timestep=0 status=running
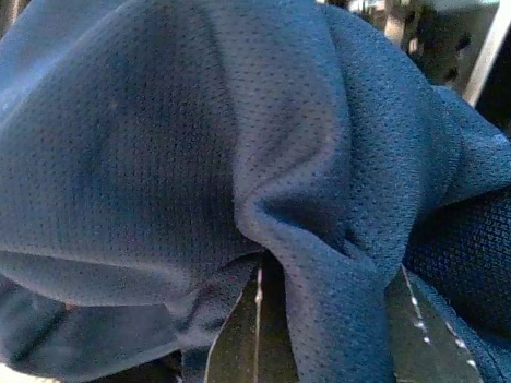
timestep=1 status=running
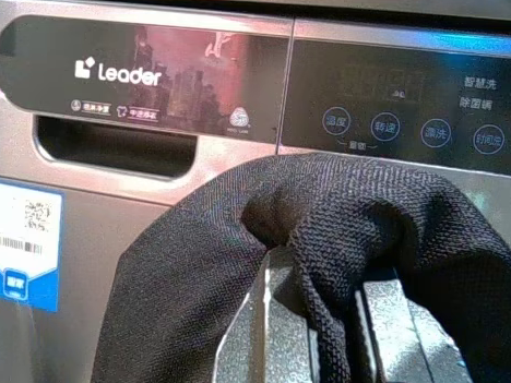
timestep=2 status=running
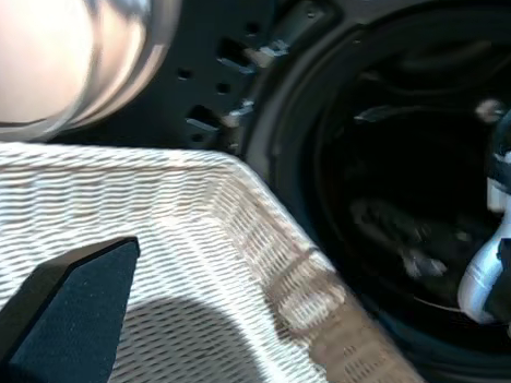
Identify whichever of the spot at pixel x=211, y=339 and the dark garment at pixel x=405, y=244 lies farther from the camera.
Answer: I'd go with the dark garment at pixel x=405, y=244.
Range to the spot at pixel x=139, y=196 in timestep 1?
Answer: I'd estimate 247 mm.
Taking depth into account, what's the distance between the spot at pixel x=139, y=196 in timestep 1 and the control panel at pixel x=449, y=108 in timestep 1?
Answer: roughly 171 mm
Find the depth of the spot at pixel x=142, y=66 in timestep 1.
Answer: That's 246 mm.
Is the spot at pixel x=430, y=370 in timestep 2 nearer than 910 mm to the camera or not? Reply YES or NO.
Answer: YES.
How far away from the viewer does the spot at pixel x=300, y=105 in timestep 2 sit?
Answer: The depth is 388 mm.
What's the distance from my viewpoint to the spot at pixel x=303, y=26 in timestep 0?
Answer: Roughly 84 mm from the viewpoint.
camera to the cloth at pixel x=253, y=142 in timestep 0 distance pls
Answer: Estimated at 83 mm.
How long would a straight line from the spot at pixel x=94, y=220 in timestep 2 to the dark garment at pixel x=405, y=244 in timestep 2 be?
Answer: It's about 335 mm.
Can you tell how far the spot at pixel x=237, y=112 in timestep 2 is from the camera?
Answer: The depth is 393 mm.
